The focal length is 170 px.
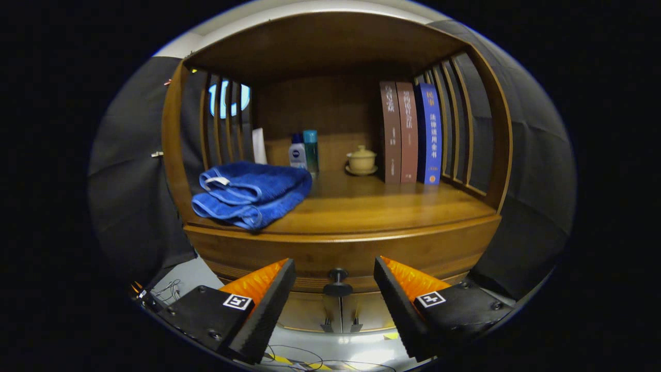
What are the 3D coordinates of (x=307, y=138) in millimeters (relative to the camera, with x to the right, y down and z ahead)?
(-68, -159, 404)

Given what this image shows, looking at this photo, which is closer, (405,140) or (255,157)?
(405,140)

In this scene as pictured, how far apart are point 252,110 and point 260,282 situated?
0.539m

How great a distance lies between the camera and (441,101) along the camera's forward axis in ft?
0.954

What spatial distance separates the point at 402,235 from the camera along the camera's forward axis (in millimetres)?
176

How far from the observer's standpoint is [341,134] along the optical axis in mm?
474

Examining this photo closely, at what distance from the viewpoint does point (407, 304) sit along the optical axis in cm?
6.6

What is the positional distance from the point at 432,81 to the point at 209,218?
61.1 cm

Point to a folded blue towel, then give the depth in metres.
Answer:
(250, 191), 0.222 metres

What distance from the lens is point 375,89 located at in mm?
411

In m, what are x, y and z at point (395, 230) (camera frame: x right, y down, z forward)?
(0.073, 0.051, 0.188)

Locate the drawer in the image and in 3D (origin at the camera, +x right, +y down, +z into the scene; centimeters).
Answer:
(335, 253), at (0.2, 8.0, 18.5)

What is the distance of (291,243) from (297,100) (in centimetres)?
47.2

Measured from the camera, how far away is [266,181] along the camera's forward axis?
0.793ft

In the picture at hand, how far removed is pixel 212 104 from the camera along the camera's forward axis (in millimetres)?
255

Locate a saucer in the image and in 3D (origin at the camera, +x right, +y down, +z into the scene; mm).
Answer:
(361, 173), at (70, -58, 428)

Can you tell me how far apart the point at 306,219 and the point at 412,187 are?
0.230 metres

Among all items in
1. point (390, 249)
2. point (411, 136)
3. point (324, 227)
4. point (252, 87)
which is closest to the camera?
point (390, 249)

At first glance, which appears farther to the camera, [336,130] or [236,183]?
[336,130]

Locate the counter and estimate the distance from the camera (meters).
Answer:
(372, 209), 0.246 meters

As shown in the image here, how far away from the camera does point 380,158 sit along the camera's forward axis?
405 millimetres

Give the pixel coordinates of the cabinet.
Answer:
[175, 150]

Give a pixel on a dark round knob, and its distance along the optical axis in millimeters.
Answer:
(337, 274), 192 millimeters
